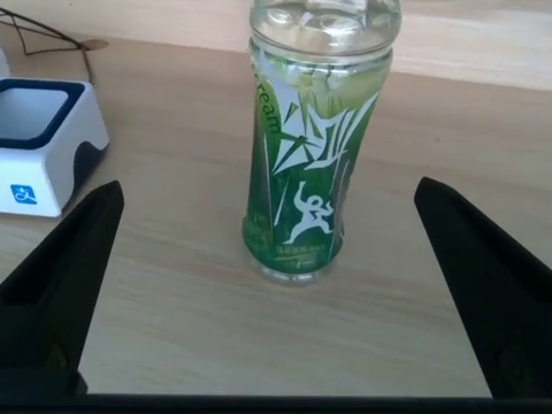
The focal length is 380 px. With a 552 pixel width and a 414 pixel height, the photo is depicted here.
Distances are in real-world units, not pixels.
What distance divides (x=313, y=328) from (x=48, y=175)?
216 mm

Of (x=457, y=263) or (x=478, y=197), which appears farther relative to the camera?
(x=478, y=197)

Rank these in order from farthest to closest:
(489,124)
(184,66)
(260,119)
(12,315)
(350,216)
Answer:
(184,66) > (489,124) > (350,216) > (260,119) > (12,315)

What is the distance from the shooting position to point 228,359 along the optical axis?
0.218 meters

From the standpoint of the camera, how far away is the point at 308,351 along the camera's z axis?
0.226 metres

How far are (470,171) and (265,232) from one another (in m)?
0.244

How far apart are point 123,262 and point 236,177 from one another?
0.128 metres

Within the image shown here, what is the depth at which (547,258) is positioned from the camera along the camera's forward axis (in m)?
0.299

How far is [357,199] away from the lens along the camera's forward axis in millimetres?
330

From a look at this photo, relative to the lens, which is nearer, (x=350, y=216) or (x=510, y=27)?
(x=350, y=216)

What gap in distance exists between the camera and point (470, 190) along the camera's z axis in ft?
1.153

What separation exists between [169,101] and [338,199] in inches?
12.07

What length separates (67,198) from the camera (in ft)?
0.955

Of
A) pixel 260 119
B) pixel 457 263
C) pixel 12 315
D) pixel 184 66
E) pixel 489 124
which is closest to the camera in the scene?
pixel 12 315

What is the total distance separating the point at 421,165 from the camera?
0.374 metres

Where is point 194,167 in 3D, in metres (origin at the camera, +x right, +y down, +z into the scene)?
(-0.077, -0.037, 0.351)

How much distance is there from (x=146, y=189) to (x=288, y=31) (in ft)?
0.691

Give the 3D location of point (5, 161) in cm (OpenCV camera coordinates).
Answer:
(-19.4, -3.3, 25.3)

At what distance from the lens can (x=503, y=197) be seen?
1.142 feet

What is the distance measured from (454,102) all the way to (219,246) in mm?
355

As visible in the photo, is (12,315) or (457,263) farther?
(457,263)

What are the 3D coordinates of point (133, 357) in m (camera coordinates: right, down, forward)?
(-0.083, 0.088, 0.213)

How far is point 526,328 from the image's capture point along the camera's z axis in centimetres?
8.1
